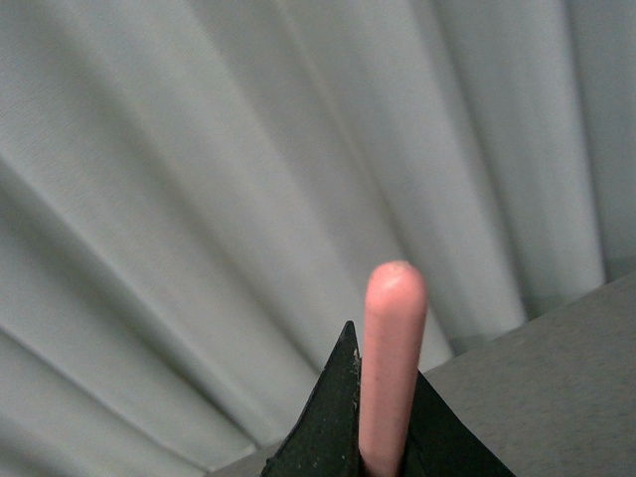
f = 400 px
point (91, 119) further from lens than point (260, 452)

no

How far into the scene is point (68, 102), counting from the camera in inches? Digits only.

12.4

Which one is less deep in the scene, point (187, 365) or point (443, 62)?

point (443, 62)

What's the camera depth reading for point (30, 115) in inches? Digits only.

12.0

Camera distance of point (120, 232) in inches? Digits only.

14.3

